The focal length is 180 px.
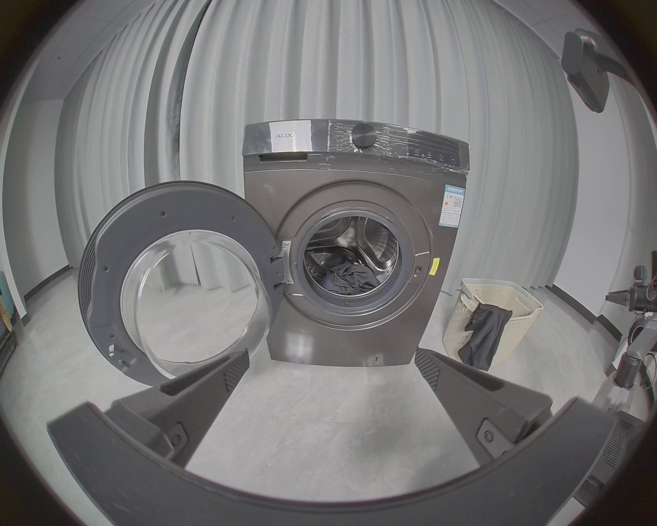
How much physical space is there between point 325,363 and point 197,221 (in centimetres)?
67.1

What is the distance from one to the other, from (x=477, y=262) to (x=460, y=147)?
1.118m

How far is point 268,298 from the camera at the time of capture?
0.346m

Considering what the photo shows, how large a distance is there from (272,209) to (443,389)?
18.58 inches

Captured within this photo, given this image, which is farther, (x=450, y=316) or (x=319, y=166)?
(x=450, y=316)

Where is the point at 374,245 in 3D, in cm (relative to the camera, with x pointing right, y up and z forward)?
(20.8, 7.6, 78.1)

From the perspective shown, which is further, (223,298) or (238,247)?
(223,298)

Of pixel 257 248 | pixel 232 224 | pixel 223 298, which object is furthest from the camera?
pixel 223 298

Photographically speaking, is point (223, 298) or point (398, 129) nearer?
point (398, 129)

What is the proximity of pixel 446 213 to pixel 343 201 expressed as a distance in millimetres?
287

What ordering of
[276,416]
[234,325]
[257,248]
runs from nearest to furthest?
1. [257,248]
2. [276,416]
3. [234,325]

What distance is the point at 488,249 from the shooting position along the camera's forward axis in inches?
40.44

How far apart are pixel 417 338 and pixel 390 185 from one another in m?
0.557

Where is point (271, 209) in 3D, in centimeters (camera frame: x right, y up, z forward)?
(-14.9, 13.8, 44.2)

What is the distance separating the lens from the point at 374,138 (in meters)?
0.347

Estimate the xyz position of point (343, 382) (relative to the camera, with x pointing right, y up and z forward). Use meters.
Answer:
(0.060, -0.480, 0.622)

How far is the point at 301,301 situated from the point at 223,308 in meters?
0.707

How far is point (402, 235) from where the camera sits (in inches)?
18.08

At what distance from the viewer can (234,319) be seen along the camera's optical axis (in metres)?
0.899

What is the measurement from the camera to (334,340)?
2.005 ft

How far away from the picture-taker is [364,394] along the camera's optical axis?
22.52 inches

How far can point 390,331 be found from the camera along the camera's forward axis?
58.7cm

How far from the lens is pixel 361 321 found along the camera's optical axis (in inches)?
22.68
